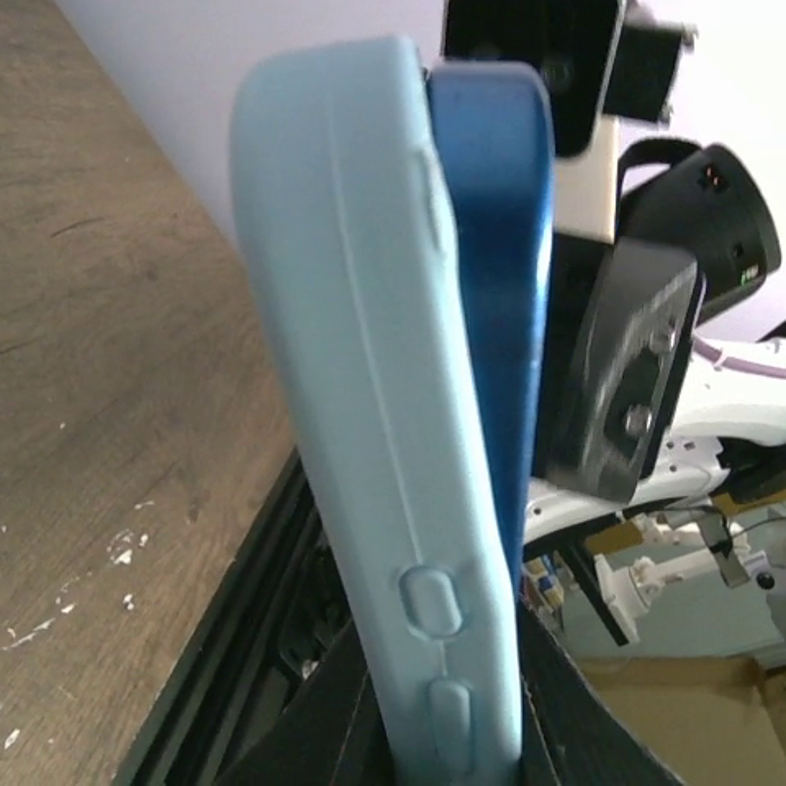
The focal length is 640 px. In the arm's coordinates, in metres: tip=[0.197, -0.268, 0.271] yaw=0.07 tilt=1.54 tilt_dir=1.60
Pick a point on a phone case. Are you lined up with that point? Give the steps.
Phone case: at (346, 233)
Spot straight below the gripper: left of the image
Offset right in the image ~ -0.059 m, ignoring height (the point only appears right of the landing spot because of the viewpoint)
Offset up in the image ~ -0.021 m
Image right, in the arm's axes = (cos(yaw), sin(yaw)) = (cos(0.07), sin(0.07)) = (0.998, 0.070)
Image up, in the arm's axes = (-sin(yaw), cos(yaw)) = (-0.070, 0.998)
Move = offset right * image right + offset up * image up = -0.059 * (0.998, 0.070) + (-0.021) * (-0.070, 0.998) = (-0.057, -0.025) m
Target = tip + move = (0.197, -0.268) + (-0.057, -0.025) = (0.140, -0.293) m
Length of the move = sqrt((-0.057)**2 + (-0.025)**2) = 0.062 m
Lined up (within 0.02 m)? 0.062 >= 0.02, so no
